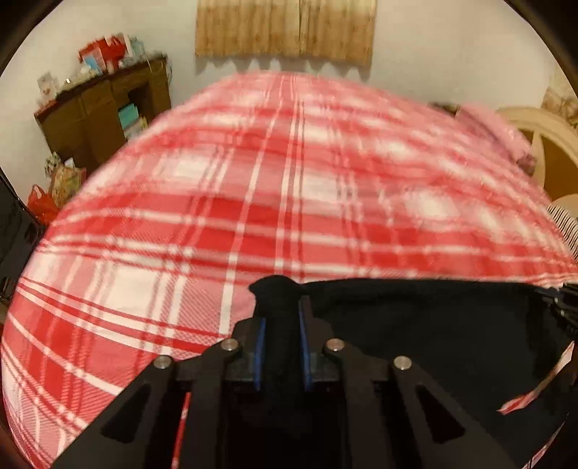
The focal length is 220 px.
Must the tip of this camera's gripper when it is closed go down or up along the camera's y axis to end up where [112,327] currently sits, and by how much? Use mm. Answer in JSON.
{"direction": "down", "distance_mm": 27}

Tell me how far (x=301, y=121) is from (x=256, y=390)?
0.448 m

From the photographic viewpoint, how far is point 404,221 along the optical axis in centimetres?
23.8

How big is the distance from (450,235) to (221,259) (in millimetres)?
277

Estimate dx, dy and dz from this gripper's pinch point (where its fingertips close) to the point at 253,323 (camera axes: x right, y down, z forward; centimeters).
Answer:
(-1.3, -0.1, -3.7)

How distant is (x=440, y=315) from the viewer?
12.1 centimetres

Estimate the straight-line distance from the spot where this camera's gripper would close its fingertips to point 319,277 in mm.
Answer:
63

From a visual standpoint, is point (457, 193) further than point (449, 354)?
Yes

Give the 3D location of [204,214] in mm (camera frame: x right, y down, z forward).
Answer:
(-77, -33, 208)

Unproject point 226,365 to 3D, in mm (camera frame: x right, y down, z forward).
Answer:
(-20, 42, 69)

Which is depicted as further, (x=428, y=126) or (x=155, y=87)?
(x=155, y=87)

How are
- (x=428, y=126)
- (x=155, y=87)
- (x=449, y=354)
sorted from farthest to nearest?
1. (x=155, y=87)
2. (x=428, y=126)
3. (x=449, y=354)

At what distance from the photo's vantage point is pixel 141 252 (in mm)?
169

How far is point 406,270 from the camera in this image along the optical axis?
0.643ft

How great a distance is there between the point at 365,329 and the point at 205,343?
0.107 m

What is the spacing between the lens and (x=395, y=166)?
316 mm

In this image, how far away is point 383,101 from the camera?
2.156ft

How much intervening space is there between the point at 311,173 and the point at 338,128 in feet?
0.648

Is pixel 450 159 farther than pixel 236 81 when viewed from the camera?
No

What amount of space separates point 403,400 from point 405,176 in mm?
338

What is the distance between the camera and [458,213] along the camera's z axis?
0.857 ft

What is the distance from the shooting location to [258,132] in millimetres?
327

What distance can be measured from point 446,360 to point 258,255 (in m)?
0.168

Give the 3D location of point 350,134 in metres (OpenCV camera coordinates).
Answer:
(0.133, -0.219, 0.377)

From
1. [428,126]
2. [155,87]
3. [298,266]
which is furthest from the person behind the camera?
[155,87]

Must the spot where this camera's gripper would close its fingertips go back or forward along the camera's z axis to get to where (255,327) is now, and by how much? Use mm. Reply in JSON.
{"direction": "back", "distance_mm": 41}

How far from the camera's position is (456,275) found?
19.3 centimetres
